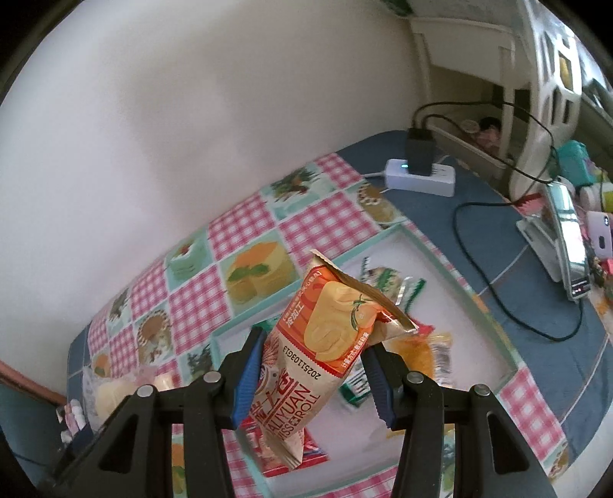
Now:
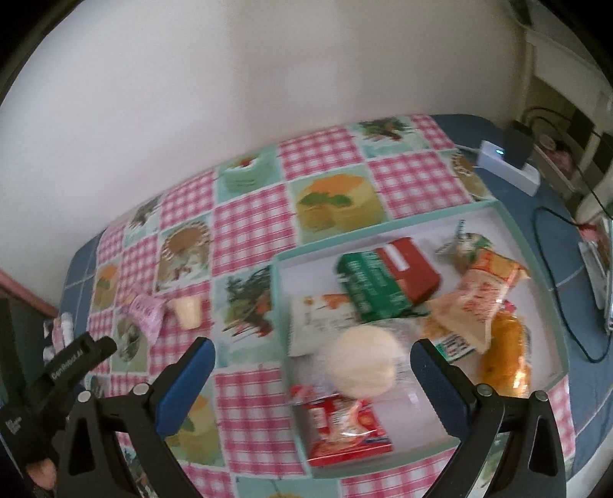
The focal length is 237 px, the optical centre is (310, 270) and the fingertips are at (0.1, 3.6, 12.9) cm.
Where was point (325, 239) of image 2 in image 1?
[251, 308]
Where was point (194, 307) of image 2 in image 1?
[168, 382]
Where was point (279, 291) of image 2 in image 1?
[219, 360]
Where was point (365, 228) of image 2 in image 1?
[281, 290]
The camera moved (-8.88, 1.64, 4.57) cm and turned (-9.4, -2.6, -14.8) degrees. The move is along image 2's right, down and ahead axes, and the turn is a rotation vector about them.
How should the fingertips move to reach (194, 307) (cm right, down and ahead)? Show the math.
In image 1: (168, 382)
Lens distortion: too large to triangulate
Depth by eye ≈ 25.1 cm
Right of the camera ≈ -13.7 cm
Down from the camera ≈ 4.4 cm
From the fingertips = (right, down, depth) - fingertips = (-13.7, 4.4, 25.1) - (0.1, 3.6, 12.9) = (-13.8, 0.8, 12.2) cm
Is that point where the fingertips would close? no
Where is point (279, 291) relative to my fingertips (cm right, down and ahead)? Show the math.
In image 1: (219, 360)
Lens distortion: too large to triangulate
Depth by eye ≈ 23.6 cm
Right of the camera = (x - centre x) * depth / focal length = (279 - 310) * 23.6 / 237 = -3.1 cm
Down from the camera = (y - centre y) * depth / focal length = (291 - 270) * 23.6 / 237 = 2.1 cm
From the fingertips = (right, down, depth) - fingertips = (-3.1, 2.1, 23.6) - (0.1, 3.6, 12.9) = (-3.2, -1.5, 10.7) cm
Is that point where the fingertips would close? no
